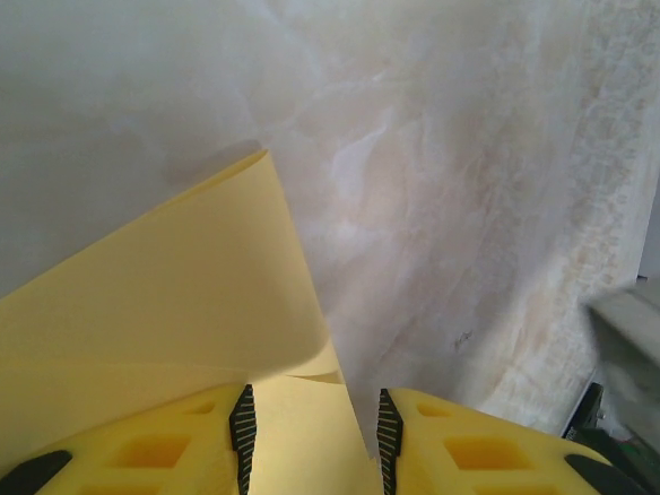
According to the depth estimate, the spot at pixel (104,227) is 6.6 centimetres from the camera.
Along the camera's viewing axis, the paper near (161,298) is 7.5 centimetres out.
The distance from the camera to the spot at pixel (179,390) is 8.2 centimetres.
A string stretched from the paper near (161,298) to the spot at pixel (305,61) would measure 5.3 centimetres.
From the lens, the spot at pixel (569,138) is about 22.5 centimetres away.
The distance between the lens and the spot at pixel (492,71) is 14.8 centimetres.
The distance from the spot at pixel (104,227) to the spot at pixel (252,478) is 7.0 centimetres.
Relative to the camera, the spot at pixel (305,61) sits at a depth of 8.8 centimetres.
